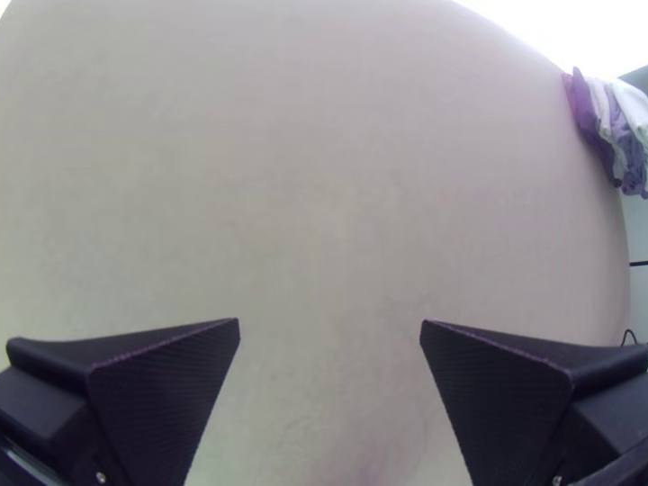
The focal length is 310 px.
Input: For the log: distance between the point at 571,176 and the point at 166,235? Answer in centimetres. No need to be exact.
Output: about 56 cm
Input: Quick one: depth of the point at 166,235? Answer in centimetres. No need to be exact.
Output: about 18 cm
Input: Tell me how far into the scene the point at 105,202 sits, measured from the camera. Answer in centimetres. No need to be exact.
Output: about 17 cm
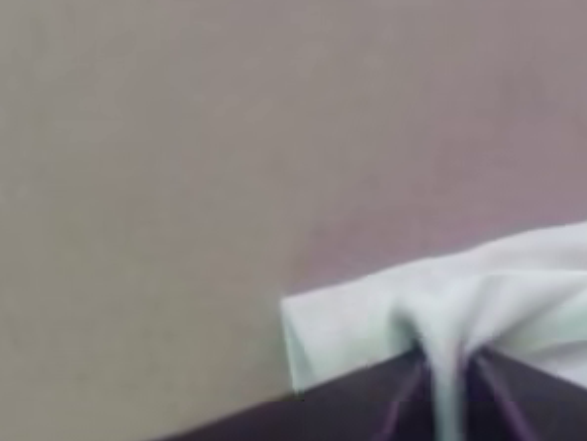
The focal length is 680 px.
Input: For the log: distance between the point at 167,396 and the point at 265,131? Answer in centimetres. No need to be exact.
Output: about 6 cm
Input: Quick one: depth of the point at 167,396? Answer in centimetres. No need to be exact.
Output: about 13 cm
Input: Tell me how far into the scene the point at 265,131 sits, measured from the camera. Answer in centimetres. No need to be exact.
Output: about 13 cm
